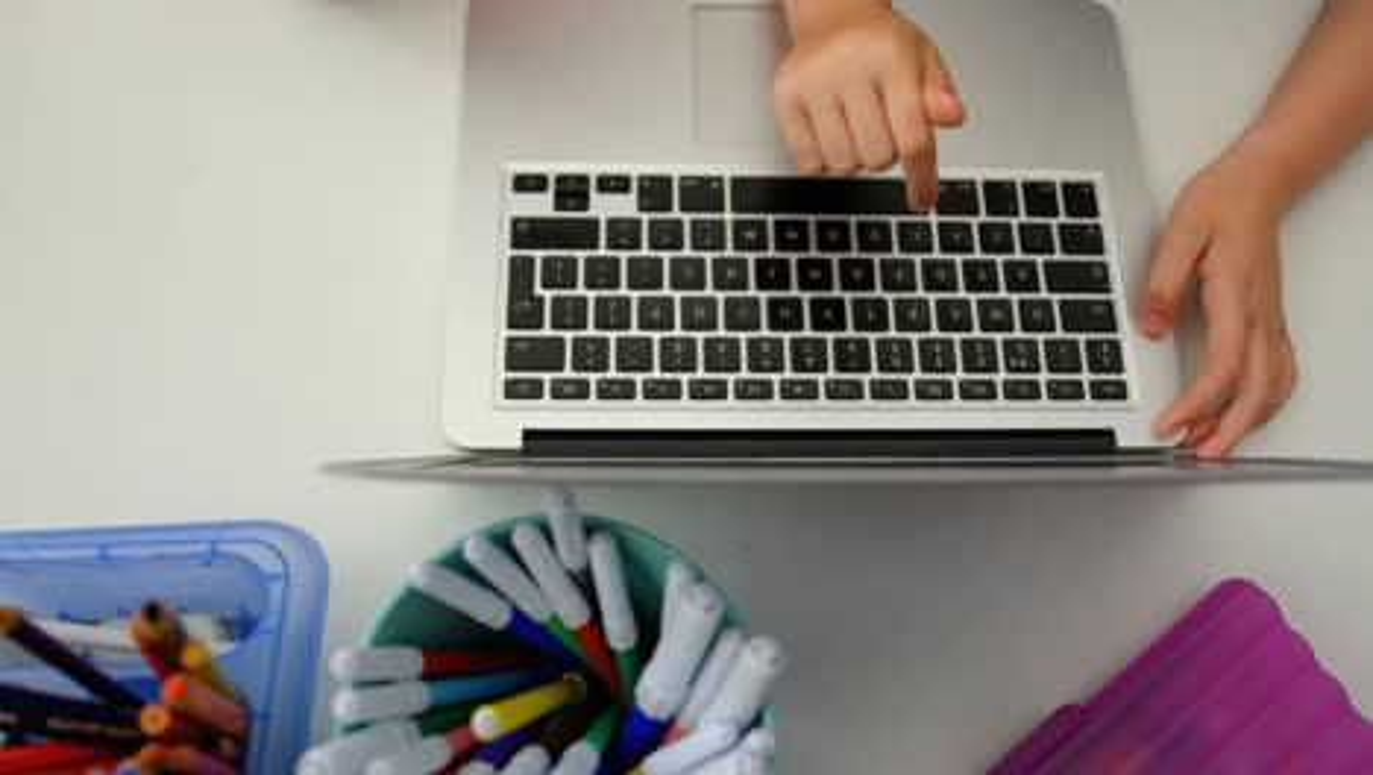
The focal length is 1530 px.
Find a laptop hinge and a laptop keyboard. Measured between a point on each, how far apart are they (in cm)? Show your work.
Laptop hinge: at (819, 444), depth ≈ 66.7 cm
Laptop keyboard: at (805, 292), depth ≈ 68.6 cm
Gap across the image ≈ 6.8 cm
Depth gap = 68.6 − 66.7 = 1.9 cm
Distance = √(gap across the image² + depth gap²) = √(6.8² + 1.9²) = 7.1 cm
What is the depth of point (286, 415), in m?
0.690
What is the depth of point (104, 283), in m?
0.709
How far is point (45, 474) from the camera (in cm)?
67.9
